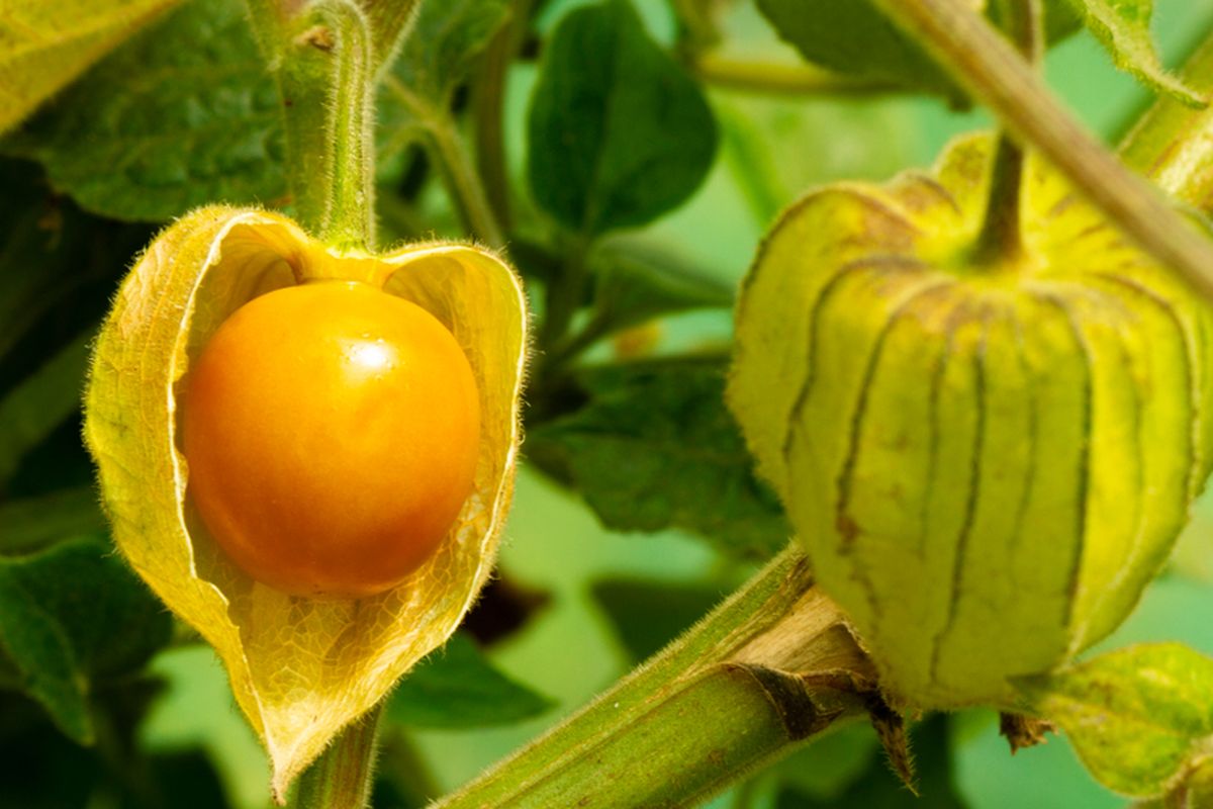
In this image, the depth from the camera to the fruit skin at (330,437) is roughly 144 millimetres.
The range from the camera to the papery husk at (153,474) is 144 millimetres.
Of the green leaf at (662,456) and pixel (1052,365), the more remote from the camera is the green leaf at (662,456).
